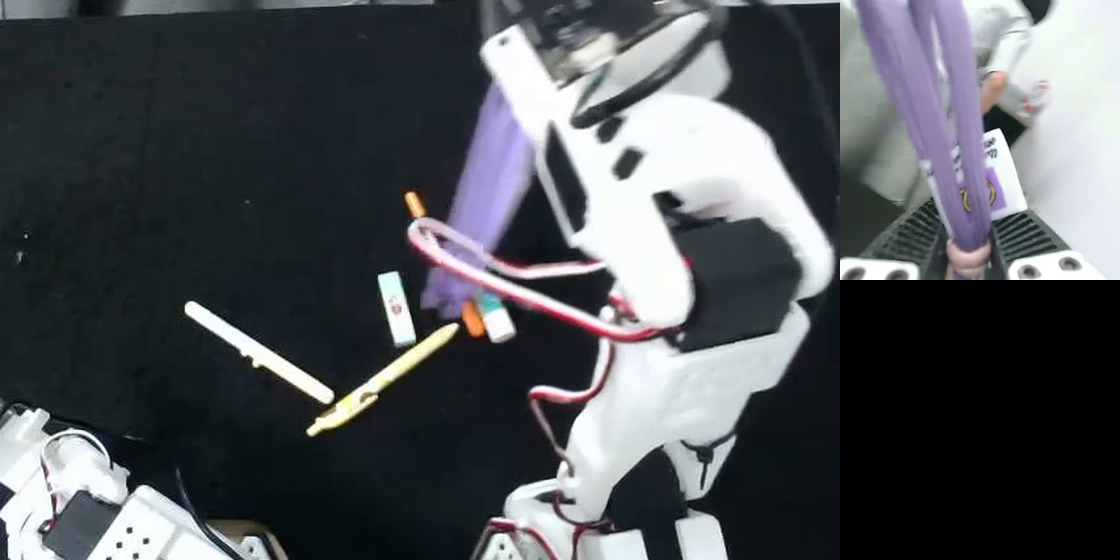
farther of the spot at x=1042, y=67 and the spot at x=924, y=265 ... The spot at x=1042, y=67
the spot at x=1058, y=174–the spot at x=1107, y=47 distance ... 0.670 m
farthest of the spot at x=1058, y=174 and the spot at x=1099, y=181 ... The spot at x=1058, y=174
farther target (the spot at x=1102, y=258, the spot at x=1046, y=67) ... The spot at x=1046, y=67
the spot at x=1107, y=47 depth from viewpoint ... 1.278 m
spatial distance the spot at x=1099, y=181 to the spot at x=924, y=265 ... 0.966 m
